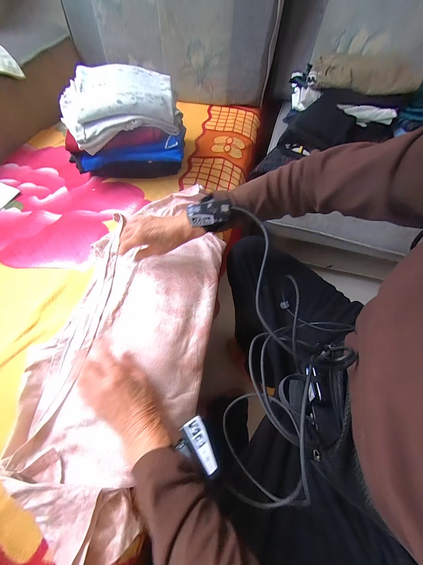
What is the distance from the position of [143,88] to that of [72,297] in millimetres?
505

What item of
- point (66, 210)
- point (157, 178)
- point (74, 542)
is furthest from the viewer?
point (157, 178)

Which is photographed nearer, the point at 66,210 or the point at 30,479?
the point at 30,479

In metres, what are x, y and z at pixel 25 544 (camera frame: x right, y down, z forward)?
(-0.241, 0.339, 0.259)

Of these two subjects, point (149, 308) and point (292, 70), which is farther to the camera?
point (292, 70)

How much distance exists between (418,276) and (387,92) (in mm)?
817

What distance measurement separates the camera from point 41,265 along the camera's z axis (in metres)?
0.453

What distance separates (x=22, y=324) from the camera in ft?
1.270

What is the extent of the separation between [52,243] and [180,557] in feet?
1.890

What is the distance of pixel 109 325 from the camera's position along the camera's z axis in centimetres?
37.8

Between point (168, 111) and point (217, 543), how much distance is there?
719 millimetres

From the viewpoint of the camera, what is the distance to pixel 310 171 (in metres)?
0.291

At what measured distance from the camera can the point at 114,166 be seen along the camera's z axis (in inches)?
21.65

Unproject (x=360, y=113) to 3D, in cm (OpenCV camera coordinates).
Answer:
(47.5, -53.7, 63.6)

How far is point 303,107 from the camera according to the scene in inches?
26.50

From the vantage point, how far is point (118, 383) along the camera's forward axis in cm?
27.8

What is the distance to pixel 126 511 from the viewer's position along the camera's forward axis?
265 millimetres

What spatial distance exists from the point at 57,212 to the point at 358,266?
41.51 inches

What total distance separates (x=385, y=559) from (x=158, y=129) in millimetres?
833

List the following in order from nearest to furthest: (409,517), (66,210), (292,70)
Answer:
(409,517) → (66,210) → (292,70)

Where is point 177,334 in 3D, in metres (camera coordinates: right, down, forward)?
(-0.064, 0.097, 0.376)

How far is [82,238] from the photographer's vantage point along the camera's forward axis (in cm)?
48.6

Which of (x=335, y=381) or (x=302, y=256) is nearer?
(x=335, y=381)
